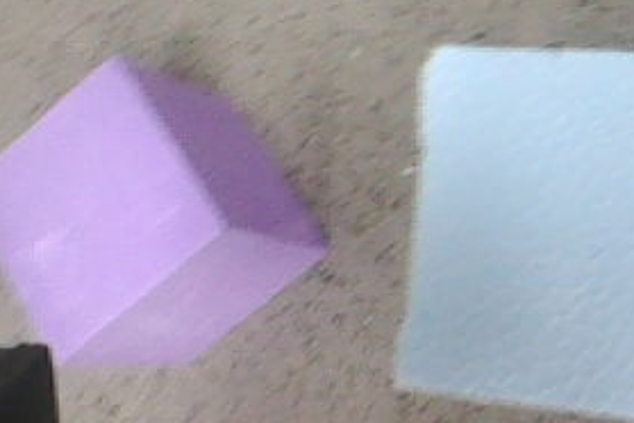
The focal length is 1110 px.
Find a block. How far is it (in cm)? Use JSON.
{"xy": [607, 217], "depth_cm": 17.6}
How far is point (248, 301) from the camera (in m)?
0.322
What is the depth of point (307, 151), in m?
0.335
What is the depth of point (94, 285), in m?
0.281
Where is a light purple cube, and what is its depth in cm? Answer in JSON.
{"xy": [139, 217], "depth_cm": 28.0}
